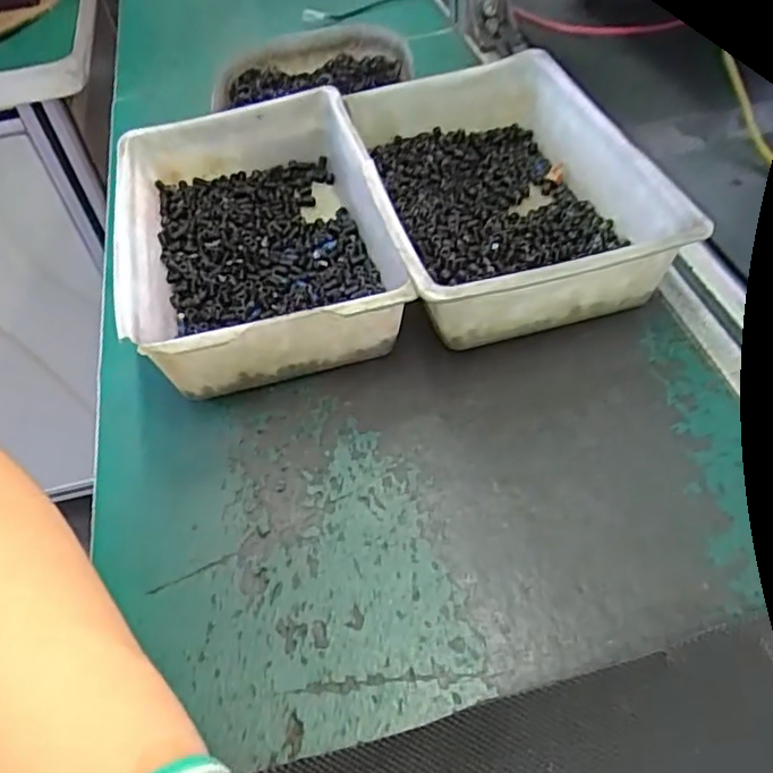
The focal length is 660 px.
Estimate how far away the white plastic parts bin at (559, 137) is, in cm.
36.9
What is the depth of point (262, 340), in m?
0.34
